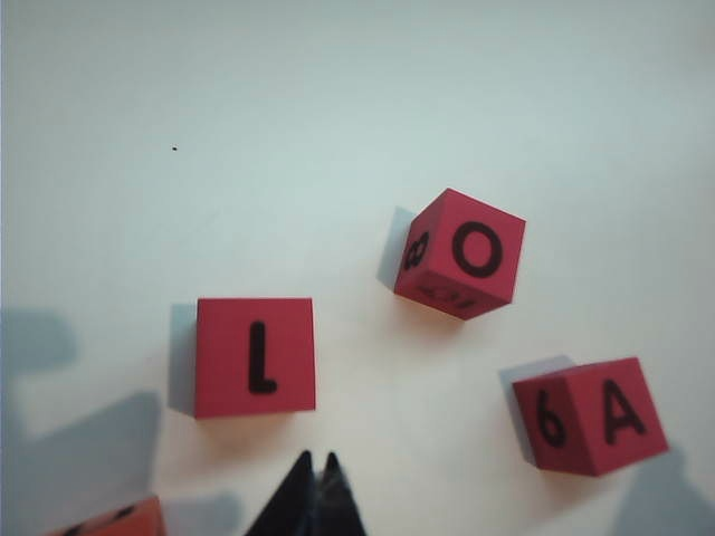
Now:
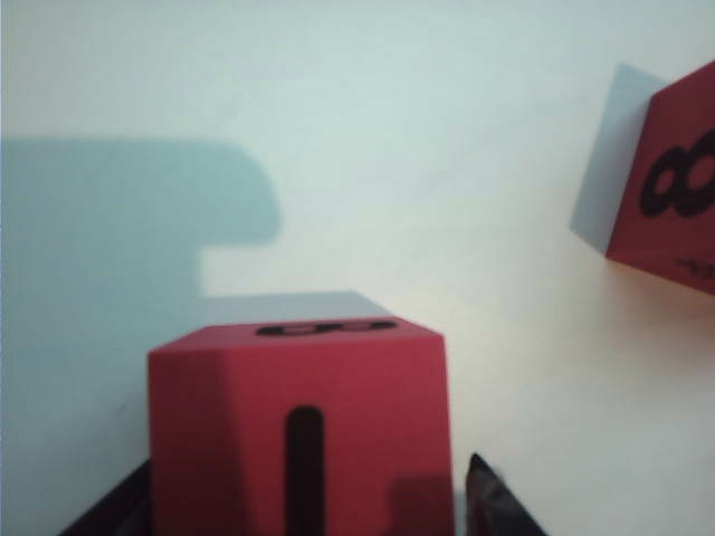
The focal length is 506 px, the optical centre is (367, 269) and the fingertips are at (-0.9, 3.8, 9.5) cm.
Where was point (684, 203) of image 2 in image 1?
[415, 262]
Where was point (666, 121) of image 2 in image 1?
[414, 231]
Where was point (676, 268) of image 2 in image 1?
[420, 294]
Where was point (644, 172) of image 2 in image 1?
[406, 253]
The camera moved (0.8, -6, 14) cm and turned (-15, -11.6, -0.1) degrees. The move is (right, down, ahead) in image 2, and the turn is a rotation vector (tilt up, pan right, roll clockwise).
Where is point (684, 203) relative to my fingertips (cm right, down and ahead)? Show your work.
Same point in image 1: (415, 262)
Lens distortion: small
Without the rotation = (415, 262) rotated by (15, 11.6, 0.1) degrees = (527, 122)
Shift in x = 527 - 684 = -157 px
Pixels from centre = 527 - 367 = 160 px
Depth = (focal length * move right - pixels from centre * move ahead) / shift = (506 * 0.8 - 160 * 14) / (-157) = (404.8 - 2240) / (-157) = -1835.2 / (-157) = 11.7 cm
Right of the camera = (x - centre x) * depth / focal length = (684 - 367) * 11.7 / 506 = 7.3 cm
Down from the camera = (y - centre y) * depth / focal length = (203 - 269) * 11.7 / 506 = -1.5 cm
Offset = (right, down, depth) - fingertips = (7.3, -1.5, 11.7) - (-0.9, 3.8, 9.5) = (8.2, -5.3, 2.2) cm
Between the fingers? no
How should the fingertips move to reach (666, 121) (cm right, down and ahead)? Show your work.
Same point in image 1: (414, 231)
Lens distortion: small
Without the rotation = (414, 231) rotated by (15, 11.6, 0.1) degrees = (528, 87)
Shift in x = 528 - 666 = -138 px
Pixels from centre = 528 - 367 = 161 px
Depth = (focal length * move right - pixels from centre * move ahead) / shift = (506 * 0.8 - 161 * 14) / (-138) = (404.8 - 2254) / (-138) = -1849.2 / (-138) = 13.4 cm
Right of the camera = (x - centre x) * depth / focal length = (666 - 367) * 13.4 / 506 = 7.9 cm
Down from the camera = (y - centre y) * depth / focal length = (121 - 269) * 13.4 / 506 = -3.9 cm
Offset = (right, down, depth) - fingertips = (7.9, -3.9, 13.4) - (-0.9, 3.8, 9.5) = (8.8, -7.7, 3.9) cm
Between the fingers? no
